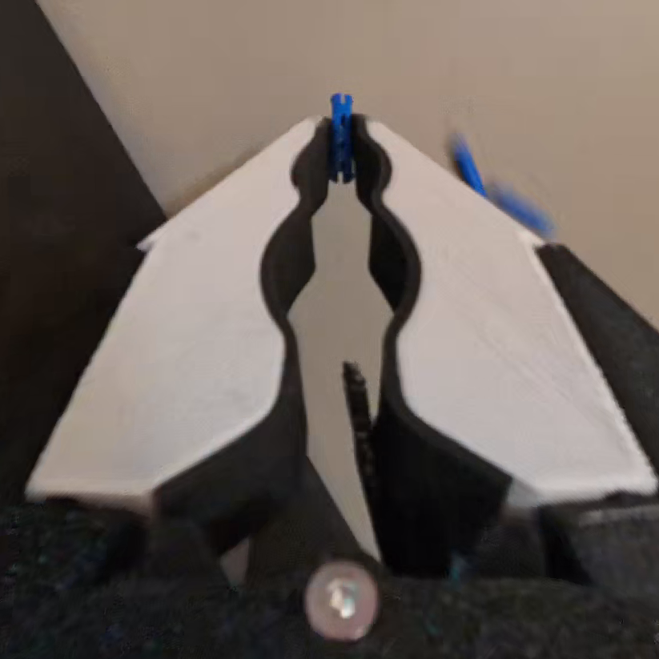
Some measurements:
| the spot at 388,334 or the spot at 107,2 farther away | the spot at 107,2 |
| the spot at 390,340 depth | 8 cm |
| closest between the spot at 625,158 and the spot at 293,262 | the spot at 293,262 |
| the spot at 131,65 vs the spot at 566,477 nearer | the spot at 566,477 |
